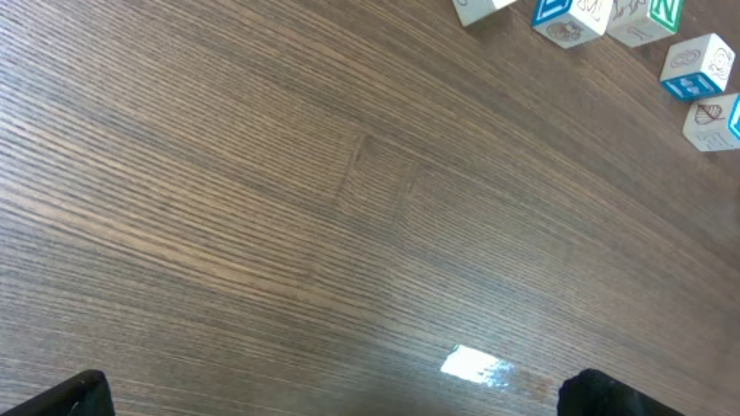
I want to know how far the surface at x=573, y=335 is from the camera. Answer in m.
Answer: 0.324 metres
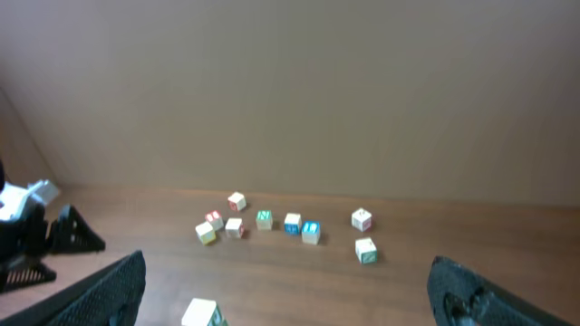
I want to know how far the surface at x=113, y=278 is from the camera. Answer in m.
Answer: 0.078 metres
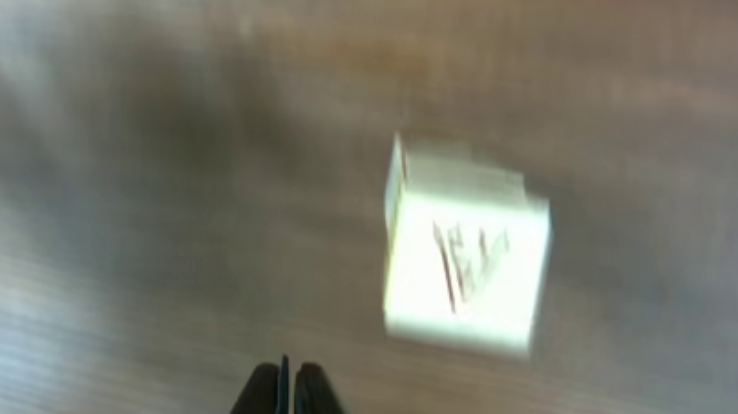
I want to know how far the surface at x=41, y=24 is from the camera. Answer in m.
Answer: 0.265 metres
